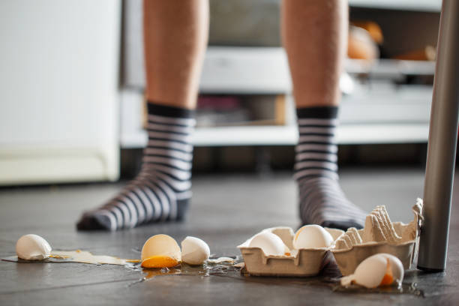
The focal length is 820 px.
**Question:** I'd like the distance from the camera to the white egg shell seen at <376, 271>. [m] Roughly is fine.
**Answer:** Around 0.9 m.

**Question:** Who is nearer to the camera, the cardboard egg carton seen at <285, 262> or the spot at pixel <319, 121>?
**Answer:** The cardboard egg carton seen at <285, 262> is closer.

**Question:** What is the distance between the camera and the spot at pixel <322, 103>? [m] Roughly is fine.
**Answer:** The camera is 1.3 m from the spot at pixel <322, 103>.

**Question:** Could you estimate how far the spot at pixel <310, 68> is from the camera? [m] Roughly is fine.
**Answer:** The depth is 1.3 m.

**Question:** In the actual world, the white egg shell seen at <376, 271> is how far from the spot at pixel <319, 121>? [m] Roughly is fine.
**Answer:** Around 0.5 m.

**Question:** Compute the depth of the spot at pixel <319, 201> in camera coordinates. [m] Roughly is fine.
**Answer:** I'd estimate 1.3 m.

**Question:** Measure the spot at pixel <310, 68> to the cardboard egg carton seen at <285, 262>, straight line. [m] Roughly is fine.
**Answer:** roughly 0.5 m

